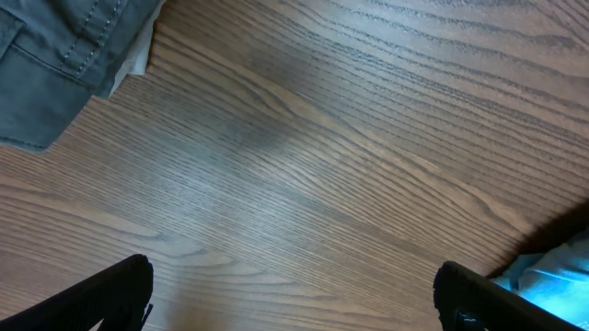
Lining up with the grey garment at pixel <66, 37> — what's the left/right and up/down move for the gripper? 9.1 cm left, then 6.7 cm up
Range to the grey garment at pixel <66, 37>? 11.9 cm
